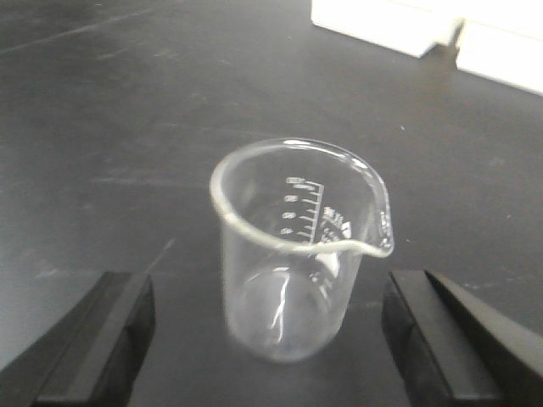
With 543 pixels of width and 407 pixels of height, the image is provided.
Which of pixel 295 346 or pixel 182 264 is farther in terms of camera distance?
pixel 182 264

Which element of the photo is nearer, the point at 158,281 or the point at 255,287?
the point at 255,287

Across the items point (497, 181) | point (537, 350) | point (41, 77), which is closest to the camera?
point (537, 350)

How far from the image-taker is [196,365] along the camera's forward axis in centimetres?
16.6

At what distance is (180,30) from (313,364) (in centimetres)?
36.4

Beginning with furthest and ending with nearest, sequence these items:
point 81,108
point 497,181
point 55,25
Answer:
point 55,25, point 81,108, point 497,181

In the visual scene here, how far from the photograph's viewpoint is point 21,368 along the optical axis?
72 millimetres

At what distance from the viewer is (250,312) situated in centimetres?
16.6

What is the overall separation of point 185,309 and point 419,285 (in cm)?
11.4

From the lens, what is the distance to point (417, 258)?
0.214 metres

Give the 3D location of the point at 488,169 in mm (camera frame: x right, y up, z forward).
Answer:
(139, 13, 270)

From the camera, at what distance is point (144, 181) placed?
0.244 metres

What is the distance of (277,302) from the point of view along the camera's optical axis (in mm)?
165

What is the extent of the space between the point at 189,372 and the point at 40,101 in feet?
0.790

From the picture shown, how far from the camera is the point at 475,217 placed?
0.778 ft

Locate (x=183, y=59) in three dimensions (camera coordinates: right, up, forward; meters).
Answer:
(-0.077, 0.116, 0.376)

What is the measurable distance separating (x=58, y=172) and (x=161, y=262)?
0.097 m

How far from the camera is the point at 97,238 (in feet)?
0.686

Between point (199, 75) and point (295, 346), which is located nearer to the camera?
point (295, 346)

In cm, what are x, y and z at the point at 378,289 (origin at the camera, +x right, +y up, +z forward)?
(5.2, -4.8, 20.3)

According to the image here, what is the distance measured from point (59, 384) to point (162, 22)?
0.438 m

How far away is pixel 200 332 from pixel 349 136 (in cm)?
17.1

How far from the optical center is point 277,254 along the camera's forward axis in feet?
0.434
